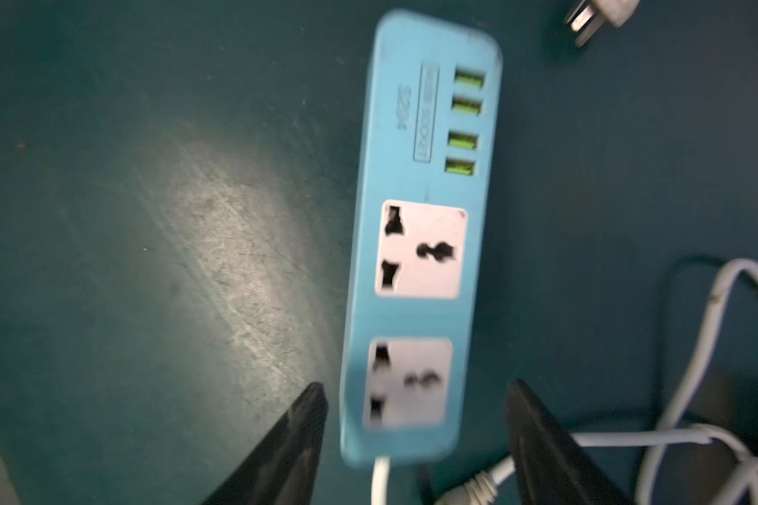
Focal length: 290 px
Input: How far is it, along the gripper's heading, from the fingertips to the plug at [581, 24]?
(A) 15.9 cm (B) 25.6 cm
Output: A
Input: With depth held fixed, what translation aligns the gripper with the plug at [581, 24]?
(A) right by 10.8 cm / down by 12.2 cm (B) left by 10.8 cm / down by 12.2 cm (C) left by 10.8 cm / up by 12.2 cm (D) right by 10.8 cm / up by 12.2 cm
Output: D
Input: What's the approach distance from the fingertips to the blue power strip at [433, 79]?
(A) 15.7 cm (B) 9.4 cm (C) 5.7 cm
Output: C
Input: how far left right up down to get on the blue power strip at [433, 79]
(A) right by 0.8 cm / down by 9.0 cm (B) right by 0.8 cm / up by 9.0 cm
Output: B
